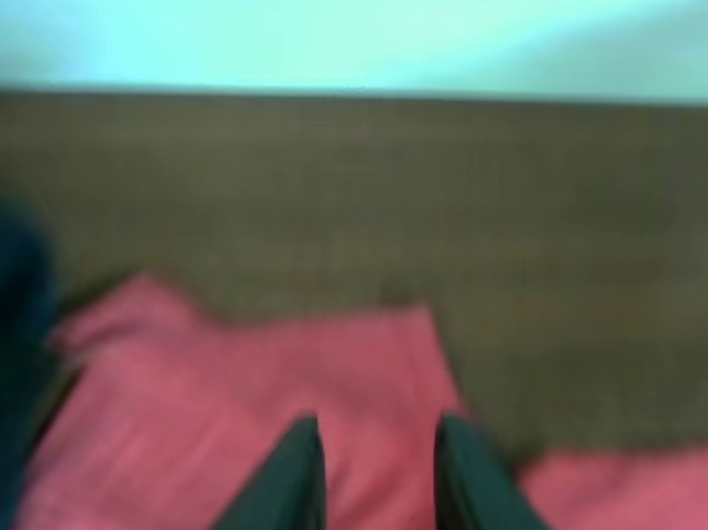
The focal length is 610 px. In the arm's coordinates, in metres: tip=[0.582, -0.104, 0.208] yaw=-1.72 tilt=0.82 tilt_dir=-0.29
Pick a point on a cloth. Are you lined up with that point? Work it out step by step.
Cloth: at (193, 389)
Spot straight below the gripper: (313, 450)
Error right in the picture ≈ -0.056 m
Error up in the picture ≈ 0.026 m
Picture right, in the arm's axes = (cos(yaw), sin(yaw)) = (cos(-1.72), sin(-1.72)) = (-0.149, -0.989)
Picture up, in the arm's axes = (-sin(yaw), cos(yaw)) = (0.989, -0.149)
Move = error right · picture right + error up · picture up = -0.056 · (-0.149, -0.989) + 0.026 · (0.989, -0.149) = (0.034, 0.052) m
New position = tip + move = (0.582, -0.104) + (0.034, 0.052) = (0.616, -0.052) m
Distance to move = √(0.034² + 0.052²) = 0.062 m
Lined up (within 0.02 m)? 0.062 ≥ 0.02, so no
